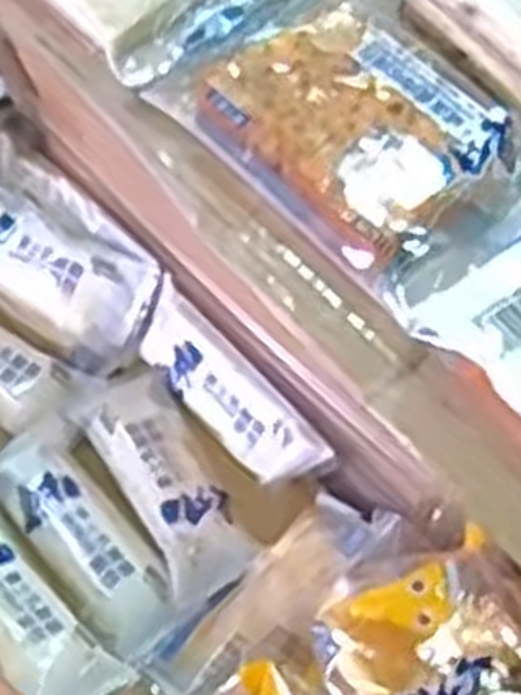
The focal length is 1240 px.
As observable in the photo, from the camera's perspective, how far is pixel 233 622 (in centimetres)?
52.8

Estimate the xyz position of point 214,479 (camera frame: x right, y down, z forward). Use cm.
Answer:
(-2.2, 6.2, 58.1)

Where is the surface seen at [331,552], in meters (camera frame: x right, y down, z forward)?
(0.031, 0.090, 0.542)

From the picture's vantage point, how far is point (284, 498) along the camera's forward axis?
58.4 centimetres

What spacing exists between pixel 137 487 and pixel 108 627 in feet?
0.217

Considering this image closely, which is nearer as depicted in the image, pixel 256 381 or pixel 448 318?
pixel 448 318

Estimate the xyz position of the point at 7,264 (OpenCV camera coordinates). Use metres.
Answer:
(-0.127, -0.041, 0.619)

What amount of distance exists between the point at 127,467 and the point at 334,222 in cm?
18.3

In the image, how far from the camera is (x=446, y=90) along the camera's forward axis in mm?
477

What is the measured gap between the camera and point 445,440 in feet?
1.382

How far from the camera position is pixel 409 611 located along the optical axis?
45.2 cm

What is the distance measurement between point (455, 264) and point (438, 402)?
0.053 meters

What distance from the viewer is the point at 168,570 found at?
0.553 m

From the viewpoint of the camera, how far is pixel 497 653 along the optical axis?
444mm

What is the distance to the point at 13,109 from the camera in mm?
643

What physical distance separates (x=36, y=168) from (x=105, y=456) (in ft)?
0.516

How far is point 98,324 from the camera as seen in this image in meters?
0.611

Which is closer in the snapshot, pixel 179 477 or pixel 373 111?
pixel 373 111

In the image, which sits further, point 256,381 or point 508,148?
point 256,381

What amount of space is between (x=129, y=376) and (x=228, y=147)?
18.1cm

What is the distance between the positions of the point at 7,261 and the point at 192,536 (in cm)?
17.2
